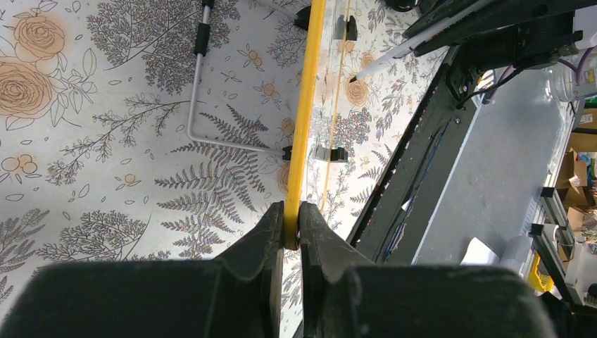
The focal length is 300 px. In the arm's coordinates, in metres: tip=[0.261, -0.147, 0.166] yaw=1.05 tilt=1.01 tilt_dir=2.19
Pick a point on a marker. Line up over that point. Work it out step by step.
Marker: pixel (403, 49)
Spot straight below the gripper: (202, 192)
Offset right in the image ≈ 0.110 m
Offset up in the image ≈ 0.113 m
Image right, in the arm's axes = (cos(yaw), sin(yaw)) = (cos(1.05), sin(1.05)) = (0.498, 0.867)
Image up, in the arm's axes = (-sin(yaw), cos(yaw)) = (-0.867, 0.498)
Move = offset right × image right + offset up × image up = 0.110 × (0.498, 0.867) + 0.113 × (-0.867, 0.498) = (-0.043, 0.152) m
Target = tip + move = (0.261, -0.147) + (-0.043, 0.152) = (0.218, 0.005) m
Distance to move = √((-0.043)² + 0.152²) = 0.158 m
Lined up before the move (within 0.02 m)? 0.158 ≥ 0.02, so no
